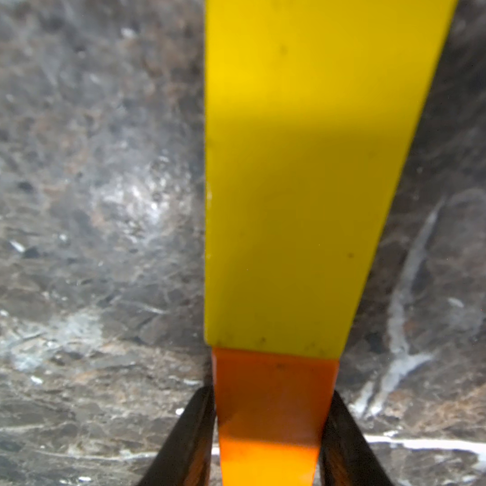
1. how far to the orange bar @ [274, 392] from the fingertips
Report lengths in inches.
1.0 in
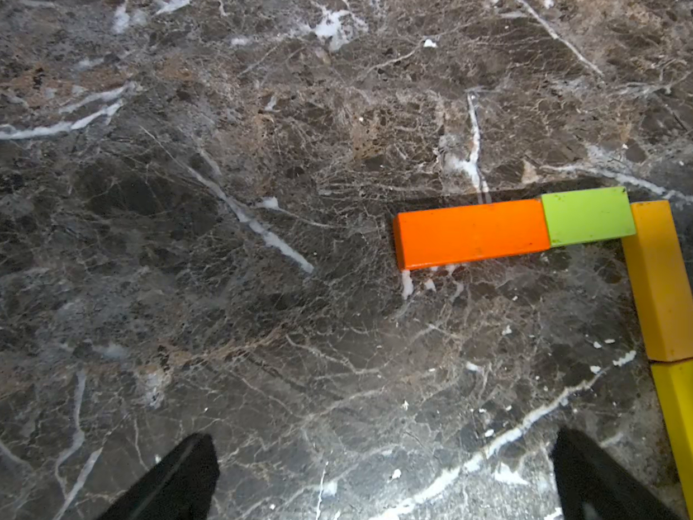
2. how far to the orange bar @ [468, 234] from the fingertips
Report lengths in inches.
5.3 in
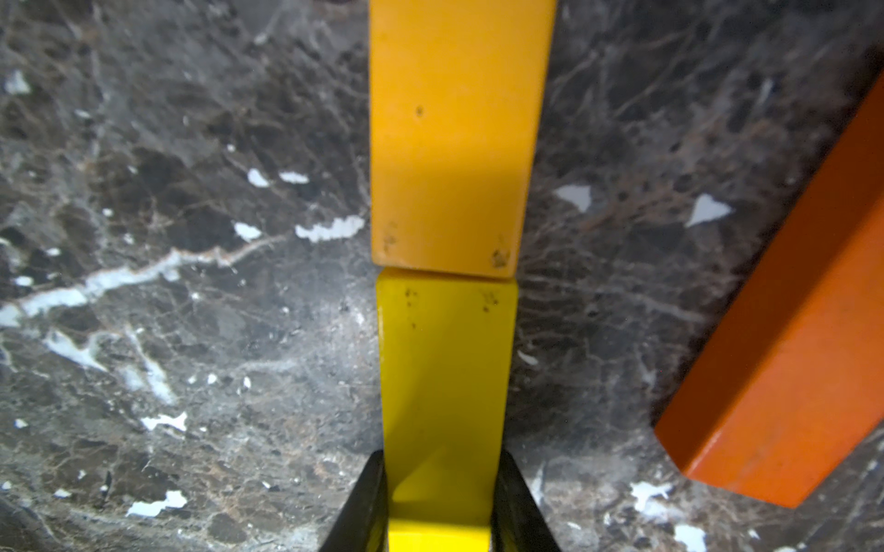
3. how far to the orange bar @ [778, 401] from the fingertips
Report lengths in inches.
3.2 in
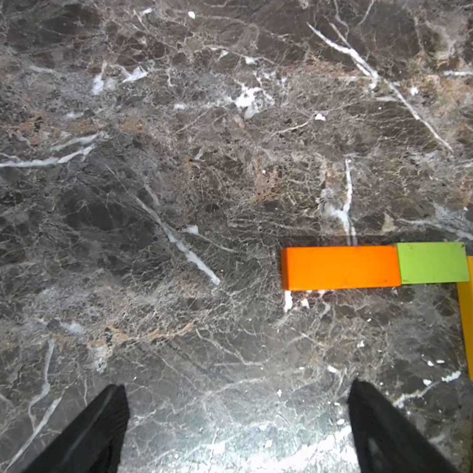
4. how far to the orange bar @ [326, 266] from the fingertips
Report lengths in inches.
5.4 in
